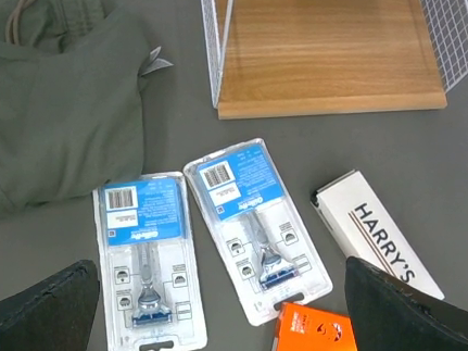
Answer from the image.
- In image coordinates, is the white label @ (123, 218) located right or left of the white box @ (365, 230)?
- left
- In the direction the gripper is pointing, would moving 14in leave the fingertips short of the white label?
- no
- Is a 17in forward movement of the gripper going to undershoot the white box @ (365, 230) with the fingertips?
- no
